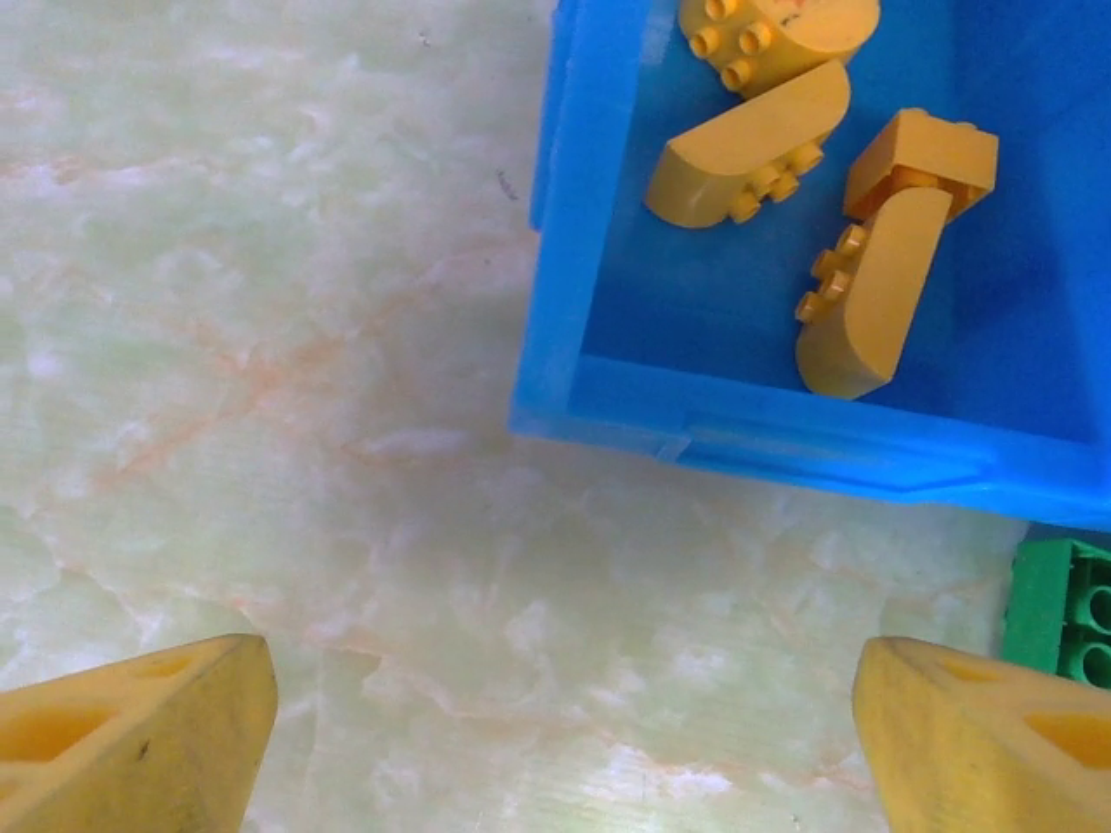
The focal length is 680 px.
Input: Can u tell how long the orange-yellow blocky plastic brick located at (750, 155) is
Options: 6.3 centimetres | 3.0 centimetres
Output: 6.3 centimetres
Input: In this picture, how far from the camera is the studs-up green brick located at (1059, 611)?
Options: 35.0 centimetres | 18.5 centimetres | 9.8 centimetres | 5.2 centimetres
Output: 18.5 centimetres
